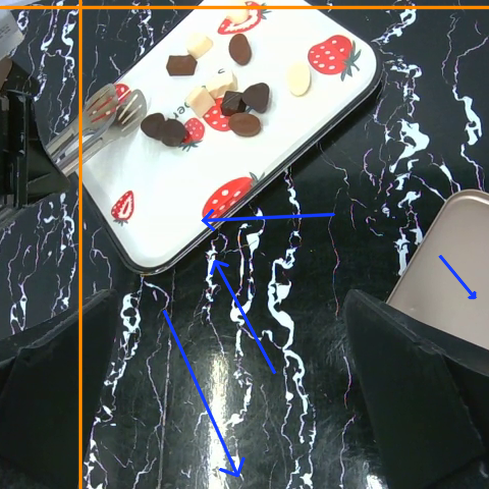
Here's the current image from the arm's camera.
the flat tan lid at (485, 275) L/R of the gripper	right
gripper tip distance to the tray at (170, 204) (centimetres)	33
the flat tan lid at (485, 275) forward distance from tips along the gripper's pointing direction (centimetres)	12
